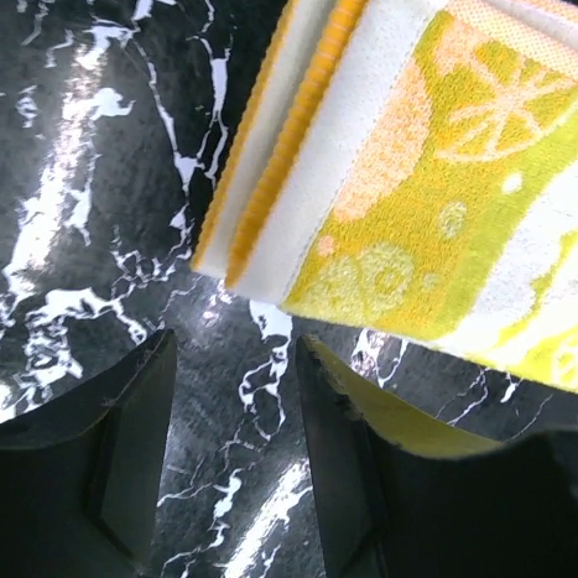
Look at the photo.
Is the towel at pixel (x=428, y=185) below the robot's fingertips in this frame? no
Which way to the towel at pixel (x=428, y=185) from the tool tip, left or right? right
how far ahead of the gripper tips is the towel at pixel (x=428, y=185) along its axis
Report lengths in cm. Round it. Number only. 5
